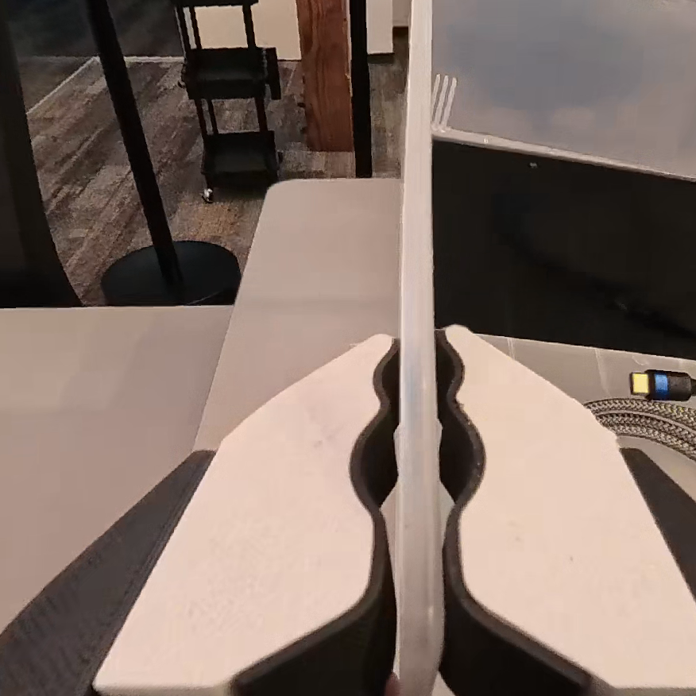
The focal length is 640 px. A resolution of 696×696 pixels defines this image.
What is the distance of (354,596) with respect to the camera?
0.070m

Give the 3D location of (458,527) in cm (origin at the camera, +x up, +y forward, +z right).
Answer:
(-2.3, 7.8, 1.5)

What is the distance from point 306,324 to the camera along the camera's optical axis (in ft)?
1.318

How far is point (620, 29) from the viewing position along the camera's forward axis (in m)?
0.275

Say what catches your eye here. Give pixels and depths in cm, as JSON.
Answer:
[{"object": "black divider", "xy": [690, 257], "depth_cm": 19.7}, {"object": "black cart", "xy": [227, 67], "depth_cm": 232.4}]

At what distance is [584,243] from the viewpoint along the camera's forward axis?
196 millimetres

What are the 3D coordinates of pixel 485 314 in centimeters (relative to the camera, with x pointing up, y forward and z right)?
(1.0, 22.3, 5.1)

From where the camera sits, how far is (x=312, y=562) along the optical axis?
0.248 feet

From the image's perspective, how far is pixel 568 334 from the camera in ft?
0.754

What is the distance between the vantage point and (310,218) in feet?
1.694

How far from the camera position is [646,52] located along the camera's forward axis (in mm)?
281
